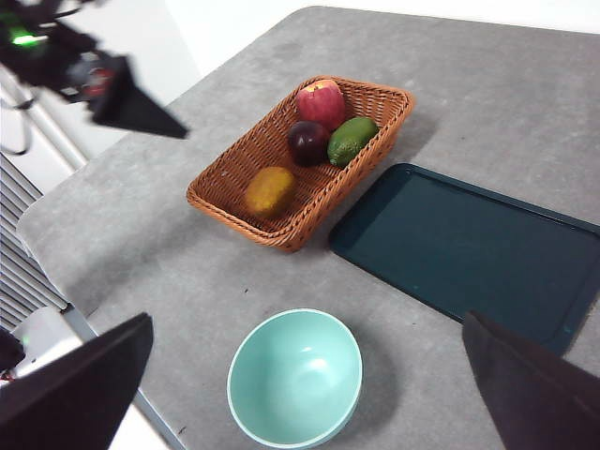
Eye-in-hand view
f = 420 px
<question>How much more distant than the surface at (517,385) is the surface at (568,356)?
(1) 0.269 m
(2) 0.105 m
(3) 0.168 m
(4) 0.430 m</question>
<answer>1</answer>
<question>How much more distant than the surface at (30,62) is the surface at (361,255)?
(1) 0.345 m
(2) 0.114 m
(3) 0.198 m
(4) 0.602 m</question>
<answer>2</answer>
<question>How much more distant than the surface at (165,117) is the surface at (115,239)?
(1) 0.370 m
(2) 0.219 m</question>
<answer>2</answer>
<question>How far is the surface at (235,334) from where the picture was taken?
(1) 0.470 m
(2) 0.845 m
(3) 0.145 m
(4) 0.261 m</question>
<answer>1</answer>
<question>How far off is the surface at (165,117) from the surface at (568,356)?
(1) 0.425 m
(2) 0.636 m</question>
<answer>1</answer>
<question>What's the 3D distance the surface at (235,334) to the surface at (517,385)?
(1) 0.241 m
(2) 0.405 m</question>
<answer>2</answer>
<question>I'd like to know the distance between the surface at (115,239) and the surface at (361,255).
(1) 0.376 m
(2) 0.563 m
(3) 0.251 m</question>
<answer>1</answer>
